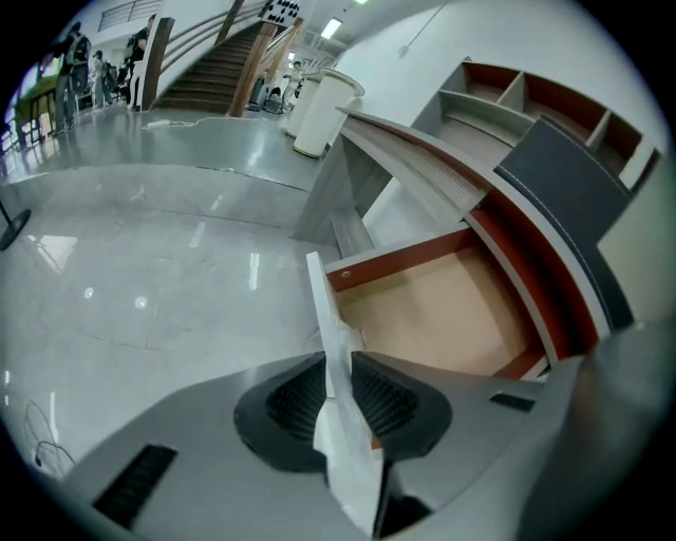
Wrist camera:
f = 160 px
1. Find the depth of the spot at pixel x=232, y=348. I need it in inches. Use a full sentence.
Measured from the camera, the spot at pixel x=232, y=348 is 19.1 inches away.
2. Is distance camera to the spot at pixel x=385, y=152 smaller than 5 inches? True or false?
false
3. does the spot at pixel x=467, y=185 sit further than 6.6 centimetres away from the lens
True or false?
true
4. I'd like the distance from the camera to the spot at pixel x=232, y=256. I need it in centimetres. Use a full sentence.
The spot at pixel x=232, y=256 lies at roughly 68.9 centimetres from the camera.
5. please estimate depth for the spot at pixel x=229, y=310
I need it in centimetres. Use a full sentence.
The spot at pixel x=229, y=310 lies at roughly 55.4 centimetres from the camera.
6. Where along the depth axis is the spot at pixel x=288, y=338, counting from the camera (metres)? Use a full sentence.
The spot at pixel x=288, y=338 lies at roughly 0.606 metres from the camera.
